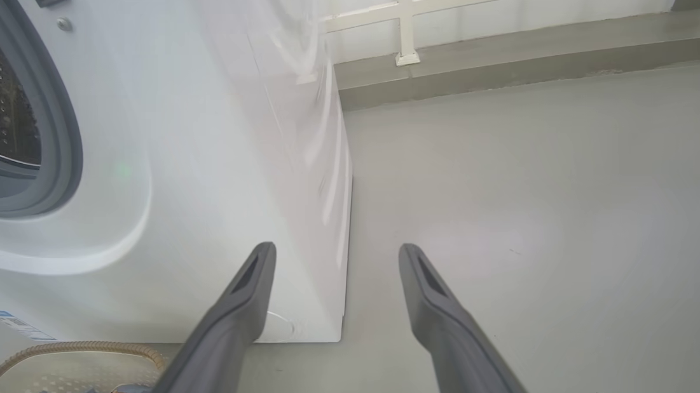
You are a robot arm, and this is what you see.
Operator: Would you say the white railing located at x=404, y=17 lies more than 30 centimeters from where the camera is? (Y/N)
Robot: Y
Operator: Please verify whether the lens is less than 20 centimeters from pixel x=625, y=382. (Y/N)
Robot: N
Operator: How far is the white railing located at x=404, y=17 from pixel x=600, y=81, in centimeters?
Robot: That's roughly 53.2 centimeters.
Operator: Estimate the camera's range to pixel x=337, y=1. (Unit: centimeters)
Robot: Looks like 84.3 centimeters.
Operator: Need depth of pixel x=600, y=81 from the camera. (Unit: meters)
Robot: Approximately 0.829 meters.
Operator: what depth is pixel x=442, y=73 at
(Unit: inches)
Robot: Roughly 34.5 inches from the viewpoint.
